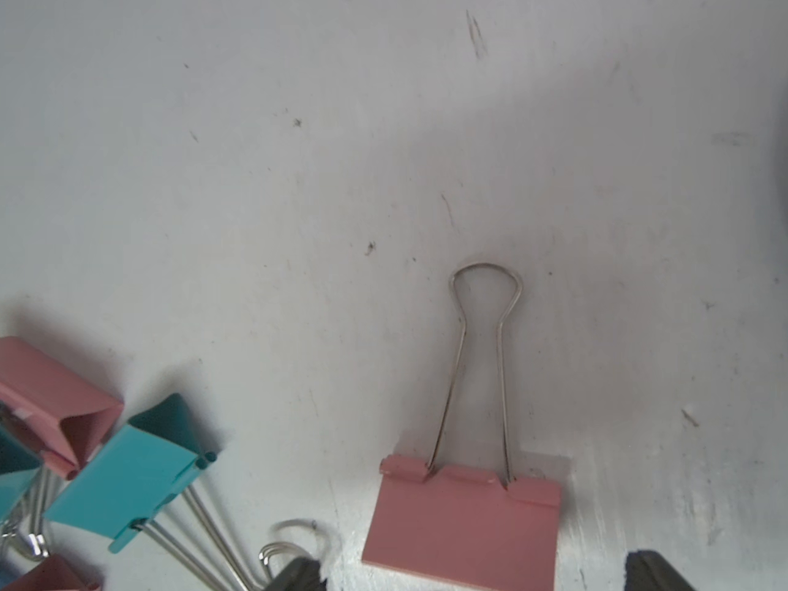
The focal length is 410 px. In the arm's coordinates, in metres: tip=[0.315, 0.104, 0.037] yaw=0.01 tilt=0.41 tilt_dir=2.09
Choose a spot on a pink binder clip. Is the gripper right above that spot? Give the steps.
Pink binder clip: pixel (463, 528)
Spot straight below the gripper: (466, 544)
Error right in the picture: about -0.001 m
Error up in the picture: about 0.002 m
Picture right, in the arm's axes = (cos(yaw), sin(yaw)) = (cos(0.01), sin(0.01)) = (1.000, 0.010)
Picture up, in the arm's axes = (-sin(yaw), cos(yaw)) = (-0.010, 1.000)
Move = error right * picture right + error up * picture up = -0.001 * (1.000, 0.010) + 0.002 * (-0.010, 1.000) = (-0.001, 0.002) m
New position = tip + move = (0.315, 0.104) + (-0.001, 0.002) = (0.314, 0.106) m
Distance to move = sqrt((-0.001)^2 + 0.002^2) = 0.002 m
Lined up (within 0.02 m)? 0.002 < 0.02, so yes
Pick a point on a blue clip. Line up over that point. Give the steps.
Blue clip: pixel (149, 462)
Spot straight below the gripper: (466, 544)
Error right in the picture: about -0.097 m
Error up in the picture: about 0.009 m
Picture right, in the arm's axes = (cos(yaw), sin(yaw)) = (cos(0.01), sin(0.01)) = (1.000, 0.010)
Picture up, in the arm's axes = (-sin(yaw), cos(yaw)) = (-0.010, 1.000)
Move = error right * picture right + error up * picture up = -0.097 * (1.000, 0.010) + 0.009 * (-0.010, 1.000) = (-0.097, 0.008) m
New position = tip + move = (0.315, 0.104) + (-0.097, 0.008) = (0.218, 0.112) m
Distance to move = sqrt((-0.097)^2 + 0.008^2) = 0.097 m
Lined up already (within 0.02 m)? 0.097 >= 0.02, so no
